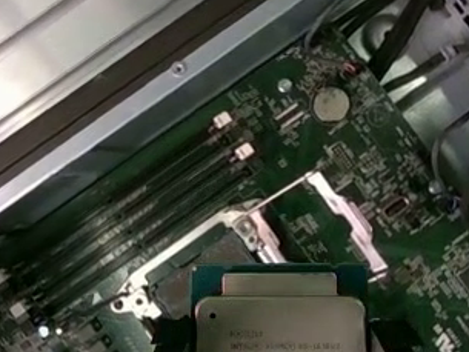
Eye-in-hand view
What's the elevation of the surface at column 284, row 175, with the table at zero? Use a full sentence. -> The surface at column 284, row 175 is 17mm above the table.
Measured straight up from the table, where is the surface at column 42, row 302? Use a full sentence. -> Relative to the table, the height of the surface at column 42, row 302 is 22mm.
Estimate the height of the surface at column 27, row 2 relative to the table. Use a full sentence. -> The surface at column 27, row 2 is 0mm above the table.
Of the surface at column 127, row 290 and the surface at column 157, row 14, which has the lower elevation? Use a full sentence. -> Of the surface at column 127, row 290 and the surface at column 157, row 14, the surface at column 157, row 14 is lower.
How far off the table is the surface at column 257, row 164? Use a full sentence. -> Measured up from the table, the surface at column 257, row 164 is at 19mm.
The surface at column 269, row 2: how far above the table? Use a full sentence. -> Relative to the table, the height of the surface at column 269, row 2 is 166mm.
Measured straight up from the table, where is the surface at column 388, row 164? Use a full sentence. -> Relative to the table, the height of the surface at column 388, row 164 is 16mm.
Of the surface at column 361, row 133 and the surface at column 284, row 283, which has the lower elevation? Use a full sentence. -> Of the surface at column 361, row 133 and the surface at column 284, row 283, the surface at column 361, row 133 is lower.
